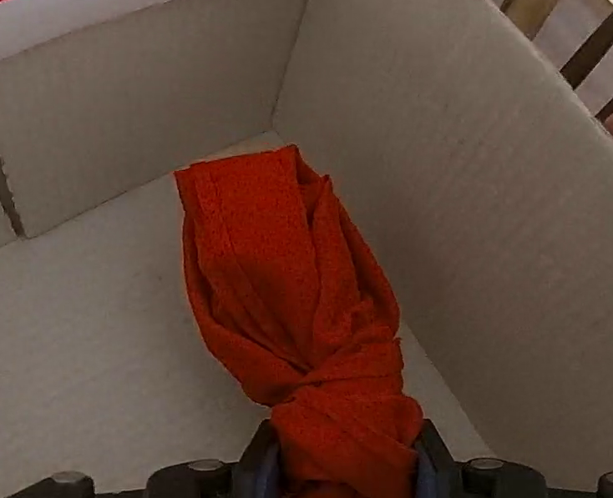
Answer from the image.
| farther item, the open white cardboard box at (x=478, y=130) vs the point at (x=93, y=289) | point at (x=93, y=289) |
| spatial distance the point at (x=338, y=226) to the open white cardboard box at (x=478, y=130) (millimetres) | 40 |
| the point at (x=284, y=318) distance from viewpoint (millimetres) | 141 |
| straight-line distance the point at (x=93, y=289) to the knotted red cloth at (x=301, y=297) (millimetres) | 83 |
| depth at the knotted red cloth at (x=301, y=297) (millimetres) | 139 |
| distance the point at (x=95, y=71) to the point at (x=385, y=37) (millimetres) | 73 |
